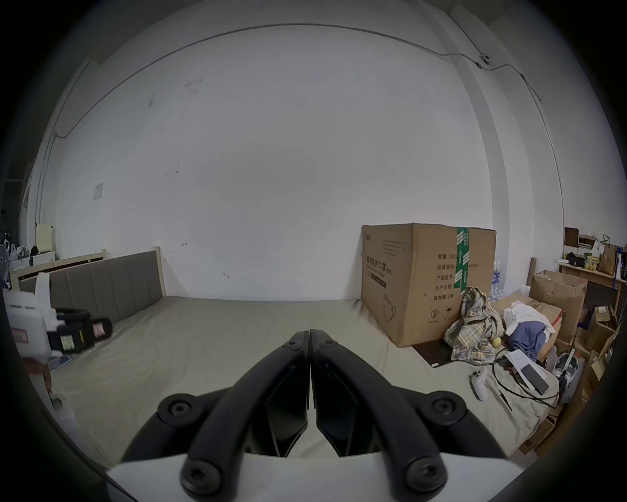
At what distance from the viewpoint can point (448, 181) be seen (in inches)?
45.72

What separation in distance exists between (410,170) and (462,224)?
65.0 cm

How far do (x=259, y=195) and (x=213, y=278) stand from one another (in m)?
0.659

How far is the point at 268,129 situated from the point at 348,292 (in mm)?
1254

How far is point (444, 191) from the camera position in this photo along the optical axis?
46.04 inches

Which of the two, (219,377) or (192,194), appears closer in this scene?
(219,377)

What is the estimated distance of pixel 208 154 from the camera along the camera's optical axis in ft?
3.507

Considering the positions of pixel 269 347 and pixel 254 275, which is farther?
pixel 254 275

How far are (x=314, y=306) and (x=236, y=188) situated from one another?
2.973 ft

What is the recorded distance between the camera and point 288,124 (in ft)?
3.524

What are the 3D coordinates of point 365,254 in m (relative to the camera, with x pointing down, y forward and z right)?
(0.018, 1.142, 0.330)

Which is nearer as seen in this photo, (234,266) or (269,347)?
(269,347)

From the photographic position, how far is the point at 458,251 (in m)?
0.600

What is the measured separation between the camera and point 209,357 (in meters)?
0.552

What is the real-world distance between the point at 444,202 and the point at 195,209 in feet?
6.066

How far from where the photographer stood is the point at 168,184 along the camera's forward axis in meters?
1.073

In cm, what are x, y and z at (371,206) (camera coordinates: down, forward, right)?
(-29.8, 116.6, 38.0)

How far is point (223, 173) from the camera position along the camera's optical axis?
1.094 meters

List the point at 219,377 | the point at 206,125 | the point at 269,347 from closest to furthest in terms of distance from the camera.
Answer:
1. the point at 219,377
2. the point at 269,347
3. the point at 206,125

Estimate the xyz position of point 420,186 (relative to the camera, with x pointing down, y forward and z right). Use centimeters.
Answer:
(-47.7, 115.9, 78.0)

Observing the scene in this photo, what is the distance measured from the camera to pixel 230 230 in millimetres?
1143

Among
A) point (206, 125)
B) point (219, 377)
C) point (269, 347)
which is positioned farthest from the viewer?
point (206, 125)

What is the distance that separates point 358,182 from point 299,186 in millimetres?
380
